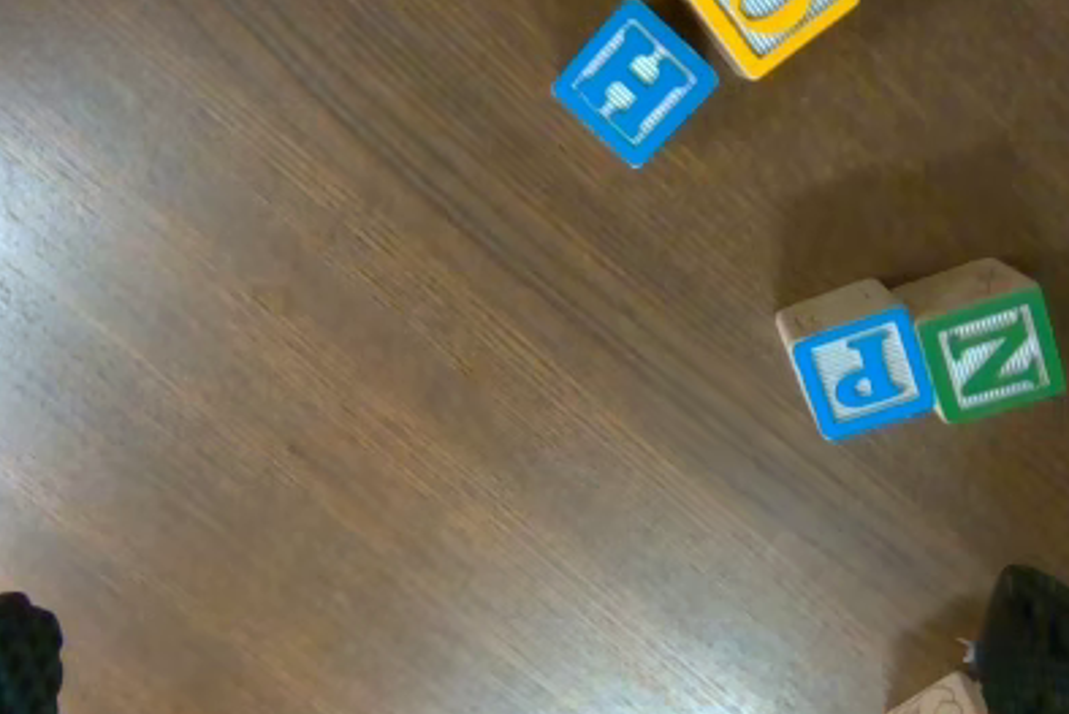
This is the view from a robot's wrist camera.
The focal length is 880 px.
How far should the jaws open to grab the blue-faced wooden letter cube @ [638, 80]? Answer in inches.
1.2 inches
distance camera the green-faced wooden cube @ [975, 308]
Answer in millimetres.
217 millimetres
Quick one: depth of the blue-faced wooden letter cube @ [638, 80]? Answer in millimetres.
215 millimetres
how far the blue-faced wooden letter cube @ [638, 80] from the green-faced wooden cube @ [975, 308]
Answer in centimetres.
10.1 centimetres
